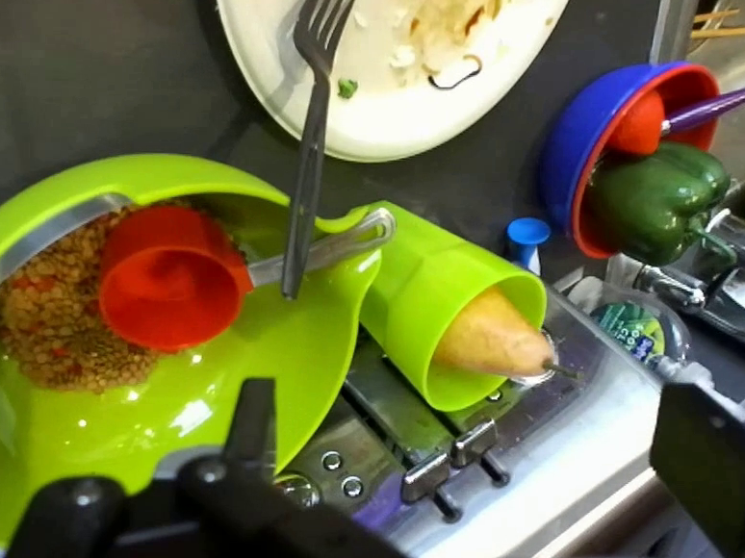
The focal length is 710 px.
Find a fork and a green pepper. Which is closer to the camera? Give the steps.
Fork: pixel (314, 20), depth ≈ 31.6 cm
Green pepper: pixel (656, 193), depth ≈ 46.2 cm
Depths: 31.6 < 46.2
Answer: fork
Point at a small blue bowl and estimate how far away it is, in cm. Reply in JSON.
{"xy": [681, 81], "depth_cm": 45.9}
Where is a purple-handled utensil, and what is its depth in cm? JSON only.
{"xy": [707, 110], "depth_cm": 47.5}
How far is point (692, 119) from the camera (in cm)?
47.6
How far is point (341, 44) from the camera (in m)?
0.341
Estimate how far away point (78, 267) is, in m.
0.312
